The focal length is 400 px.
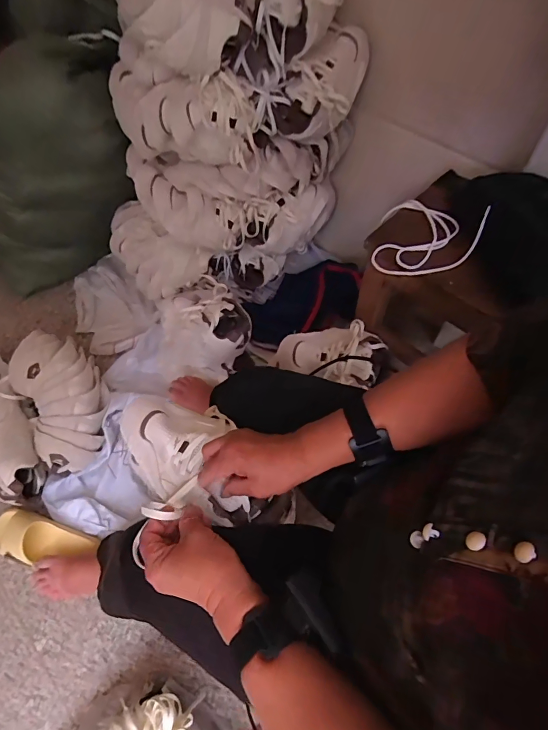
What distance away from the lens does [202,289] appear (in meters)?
1.051

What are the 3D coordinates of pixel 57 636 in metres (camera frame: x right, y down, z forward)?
(-0.430, 0.538, 0.685)

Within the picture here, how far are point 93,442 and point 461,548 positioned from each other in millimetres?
839

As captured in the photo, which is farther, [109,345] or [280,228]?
[109,345]

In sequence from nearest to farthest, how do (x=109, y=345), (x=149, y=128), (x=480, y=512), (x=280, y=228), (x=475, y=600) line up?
(x=475, y=600) → (x=480, y=512) → (x=149, y=128) → (x=280, y=228) → (x=109, y=345)

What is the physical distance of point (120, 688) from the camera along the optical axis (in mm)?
630

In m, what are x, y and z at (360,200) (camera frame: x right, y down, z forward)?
(0.204, -0.383, 1.090)

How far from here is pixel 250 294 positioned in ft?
3.727

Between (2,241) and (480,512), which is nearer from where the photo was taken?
(480,512)

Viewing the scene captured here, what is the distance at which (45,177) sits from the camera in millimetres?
950

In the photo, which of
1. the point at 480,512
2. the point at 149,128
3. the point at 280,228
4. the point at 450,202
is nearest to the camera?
the point at 480,512

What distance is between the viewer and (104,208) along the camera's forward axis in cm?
112.4

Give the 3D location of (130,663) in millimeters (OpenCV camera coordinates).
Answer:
(-278, 579, 673)

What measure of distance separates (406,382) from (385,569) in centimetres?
16.0

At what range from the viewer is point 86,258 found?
4.132 ft

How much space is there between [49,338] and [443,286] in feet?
2.874

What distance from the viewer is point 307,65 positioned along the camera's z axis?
0.821m

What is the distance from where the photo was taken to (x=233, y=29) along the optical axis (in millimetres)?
757

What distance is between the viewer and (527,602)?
0.610 ft

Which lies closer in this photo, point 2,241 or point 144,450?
point 144,450

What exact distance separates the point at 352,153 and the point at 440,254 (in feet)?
1.501

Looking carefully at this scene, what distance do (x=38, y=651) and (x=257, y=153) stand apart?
42.21 inches

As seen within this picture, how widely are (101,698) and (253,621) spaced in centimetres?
61.5
